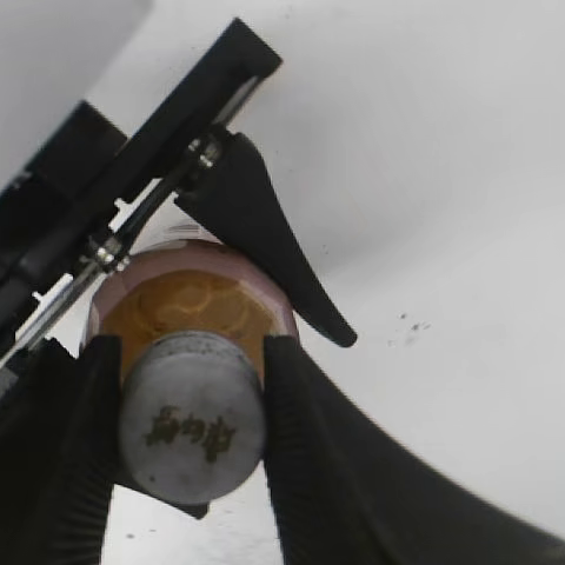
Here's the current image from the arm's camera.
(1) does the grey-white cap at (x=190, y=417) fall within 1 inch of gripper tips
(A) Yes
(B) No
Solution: A
